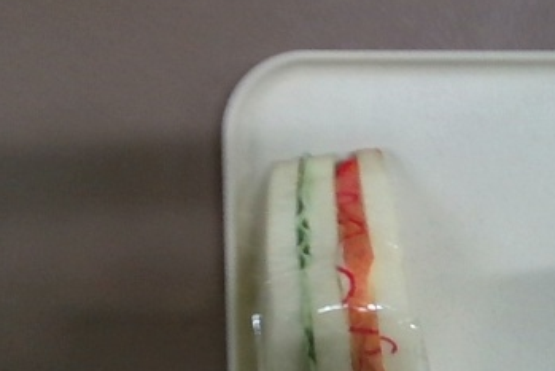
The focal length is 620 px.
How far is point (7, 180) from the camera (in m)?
0.267
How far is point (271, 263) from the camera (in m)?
0.235
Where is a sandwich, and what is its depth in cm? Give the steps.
Pixel: (341, 320)
Edge pixels: (259, 347), (418, 336)
Apparent span = √((418 − 259)² + (347 − 336)²) = 159 px
Real span ≈ 5.8 cm
Distance = focal length × real span ÷ apparent span = 620 × 5.8 ÷ 159 = 22.6 cm
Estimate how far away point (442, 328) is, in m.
0.281
